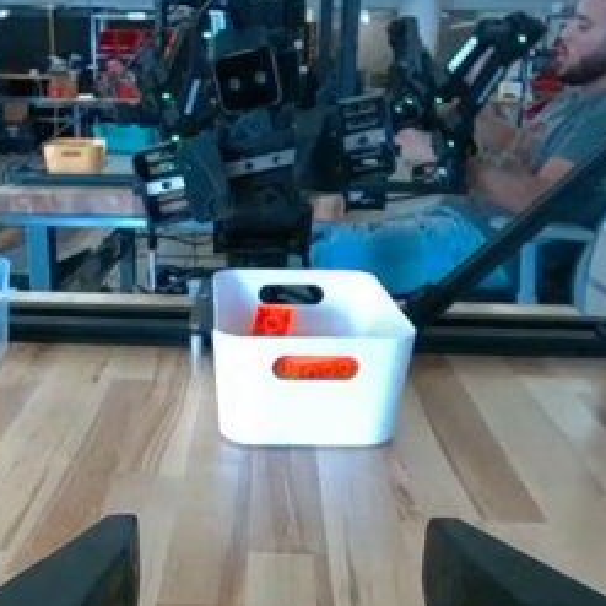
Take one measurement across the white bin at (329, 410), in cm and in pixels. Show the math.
Physical size ≈ 12.9 cm
Edges: (217, 358), (408, 358)
Size in the image = 408 − 217 = 191 px
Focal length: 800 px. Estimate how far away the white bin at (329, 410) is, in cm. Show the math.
Distance = focal length × physical size ÷ size in the image = 800 × 12.9 ÷ 191 = 54.0 cm
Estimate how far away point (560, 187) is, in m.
0.690
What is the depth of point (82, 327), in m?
0.773
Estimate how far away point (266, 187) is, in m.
0.644
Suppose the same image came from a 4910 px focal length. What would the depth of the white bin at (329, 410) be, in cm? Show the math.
Distance = focal length × physical size ÷ size in the image = 4910 × 12.9 ÷ 191 = 331.6 cm
